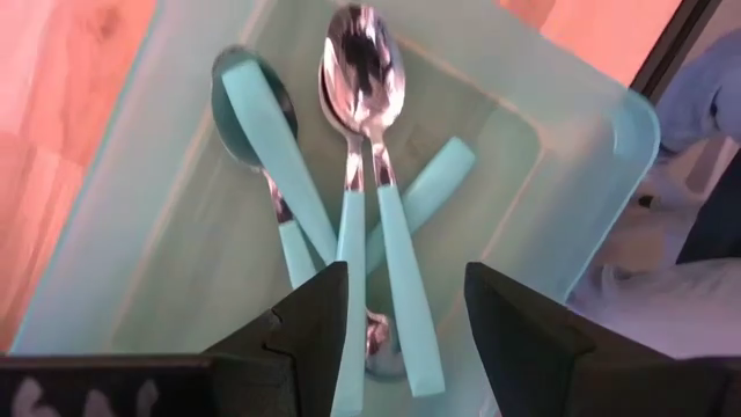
Input: Would a line sliding down from the top of the photo reach the blue handle at pixel x=415, y=326 before the grey-teal handle at pixel x=441, y=177?
Output: no
Input: Which side of the photo, bottom or top, should a crop start from so that the grey-teal handle at pixel x=441, y=177 disappears before the blue handle at pixel x=415, y=326?
Output: top
